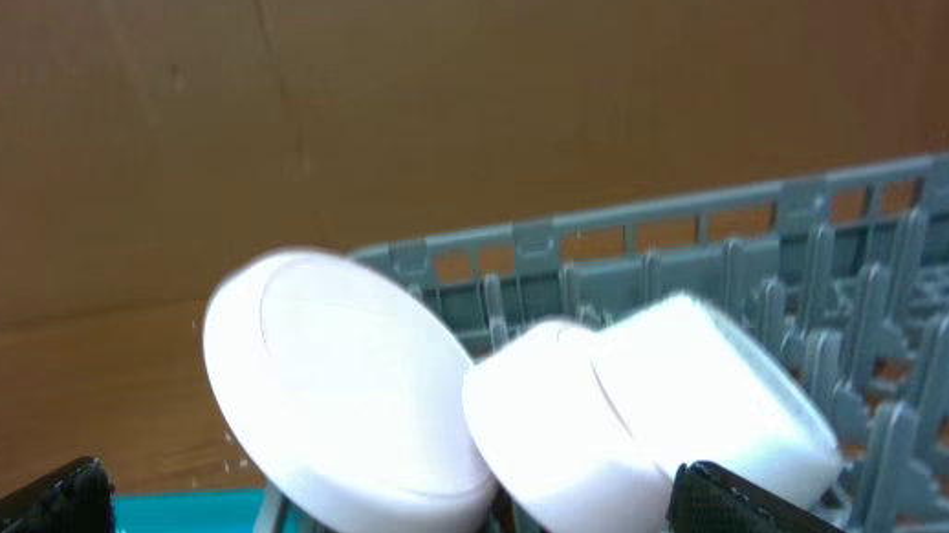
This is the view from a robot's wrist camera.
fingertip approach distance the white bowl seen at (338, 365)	17.3 cm
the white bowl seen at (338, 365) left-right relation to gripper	left
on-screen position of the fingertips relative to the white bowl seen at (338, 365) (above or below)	below
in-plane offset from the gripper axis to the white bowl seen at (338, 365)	left by 2.7 cm, down by 8.9 cm
